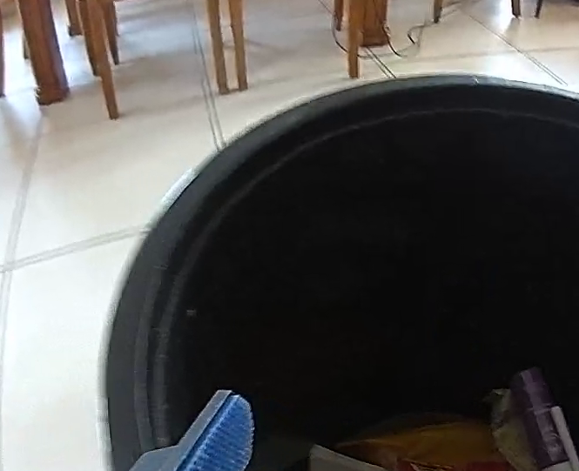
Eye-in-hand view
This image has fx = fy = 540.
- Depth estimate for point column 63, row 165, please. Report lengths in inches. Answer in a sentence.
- It's roughly 60.3 in from the lens.
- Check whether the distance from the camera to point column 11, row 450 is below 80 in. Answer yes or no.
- Yes
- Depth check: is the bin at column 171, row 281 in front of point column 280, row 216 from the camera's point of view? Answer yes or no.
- Yes
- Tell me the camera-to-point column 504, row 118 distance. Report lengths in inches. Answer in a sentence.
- Point column 504, row 118 sits about 9.6 in away.
